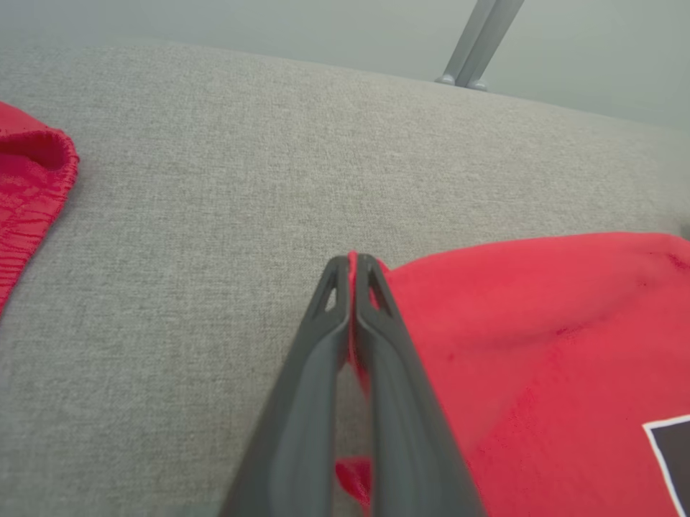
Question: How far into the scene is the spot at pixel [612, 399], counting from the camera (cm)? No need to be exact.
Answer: 16 centimeters.

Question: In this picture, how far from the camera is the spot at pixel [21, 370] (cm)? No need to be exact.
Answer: 11 centimeters.

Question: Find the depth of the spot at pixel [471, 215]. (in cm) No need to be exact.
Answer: 20 centimeters.

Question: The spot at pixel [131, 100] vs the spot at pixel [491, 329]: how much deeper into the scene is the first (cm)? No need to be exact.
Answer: 4 centimeters.

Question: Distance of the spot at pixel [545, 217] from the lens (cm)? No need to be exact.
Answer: 21 centimeters.

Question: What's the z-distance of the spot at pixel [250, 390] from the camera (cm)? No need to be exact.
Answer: 12 centimeters.

